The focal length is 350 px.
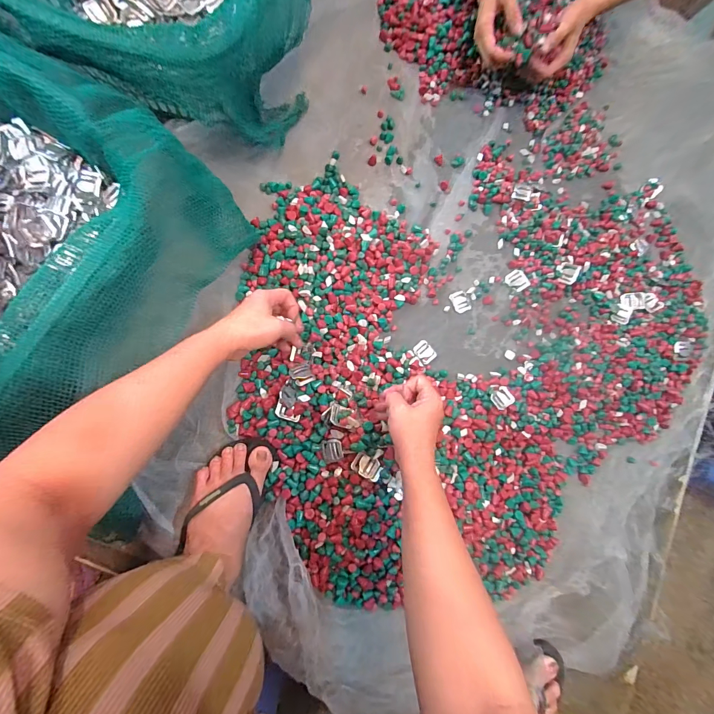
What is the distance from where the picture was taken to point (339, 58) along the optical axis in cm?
59.3

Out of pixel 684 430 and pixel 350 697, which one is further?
pixel 684 430

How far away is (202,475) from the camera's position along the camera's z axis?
0.471 meters

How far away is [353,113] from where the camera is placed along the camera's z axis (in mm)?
593

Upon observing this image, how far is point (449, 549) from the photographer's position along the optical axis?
33.1cm

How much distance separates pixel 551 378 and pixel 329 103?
59.5 centimetres

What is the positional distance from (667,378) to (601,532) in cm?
28.9

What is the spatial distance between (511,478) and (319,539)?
12.37 inches

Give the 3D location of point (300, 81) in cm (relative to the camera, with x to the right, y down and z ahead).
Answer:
(-9.3, -45.6, 57.6)

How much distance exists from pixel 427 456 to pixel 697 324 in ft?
2.052

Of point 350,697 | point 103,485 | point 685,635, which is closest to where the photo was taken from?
point 103,485

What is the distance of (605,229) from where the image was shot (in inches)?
25.15

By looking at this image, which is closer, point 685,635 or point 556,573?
point 556,573

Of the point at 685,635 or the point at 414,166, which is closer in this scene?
the point at 414,166

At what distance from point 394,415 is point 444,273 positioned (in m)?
0.301

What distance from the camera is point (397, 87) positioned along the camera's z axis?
1.974ft

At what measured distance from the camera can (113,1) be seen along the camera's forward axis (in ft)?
1.664

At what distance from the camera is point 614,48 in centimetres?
66.4

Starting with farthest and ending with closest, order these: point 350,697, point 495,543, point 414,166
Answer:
point 414,166 > point 495,543 > point 350,697

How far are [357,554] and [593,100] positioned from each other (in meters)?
0.898

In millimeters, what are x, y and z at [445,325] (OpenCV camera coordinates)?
(149, -53, 585)

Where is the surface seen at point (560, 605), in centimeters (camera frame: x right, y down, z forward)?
(32.8, 40.1, 56.2)

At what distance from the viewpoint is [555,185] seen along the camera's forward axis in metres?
0.633
